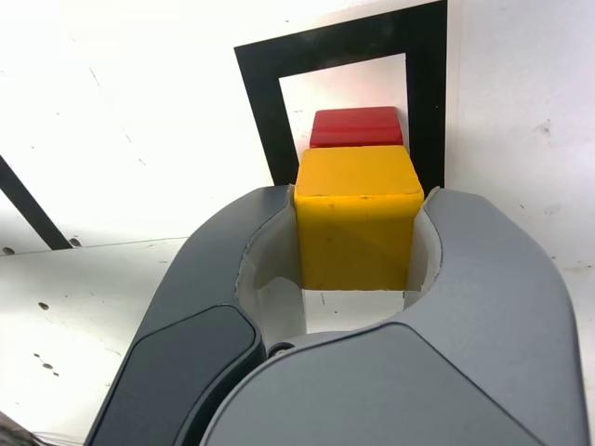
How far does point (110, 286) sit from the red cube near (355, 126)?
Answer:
24.4 cm
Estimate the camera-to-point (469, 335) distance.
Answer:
6.0 cm
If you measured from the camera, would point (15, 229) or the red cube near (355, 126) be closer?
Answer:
The red cube near (355, 126)
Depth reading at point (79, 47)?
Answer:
18.2 cm
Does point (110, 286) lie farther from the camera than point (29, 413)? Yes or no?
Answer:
No
